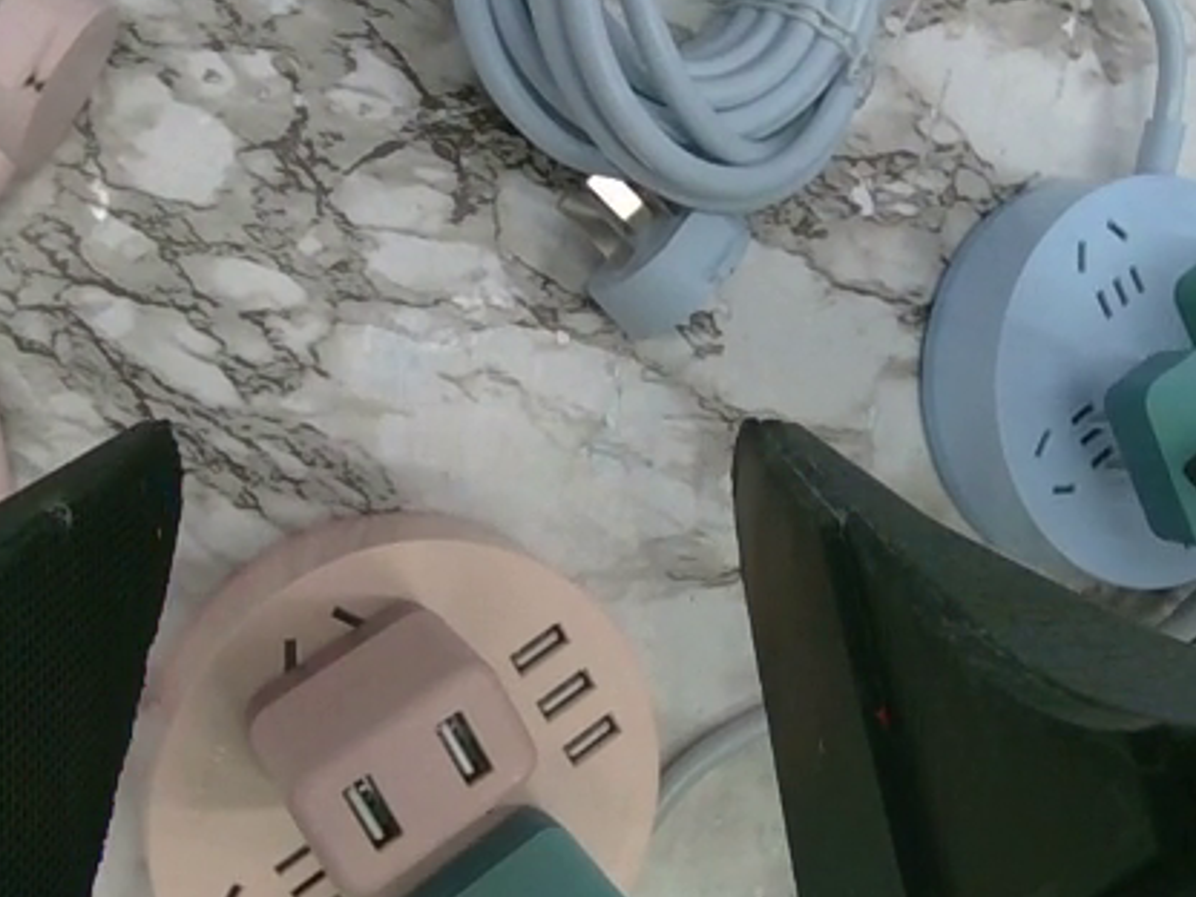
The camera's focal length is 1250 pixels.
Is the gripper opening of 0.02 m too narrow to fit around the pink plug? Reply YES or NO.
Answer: YES.
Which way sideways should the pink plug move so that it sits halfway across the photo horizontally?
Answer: right
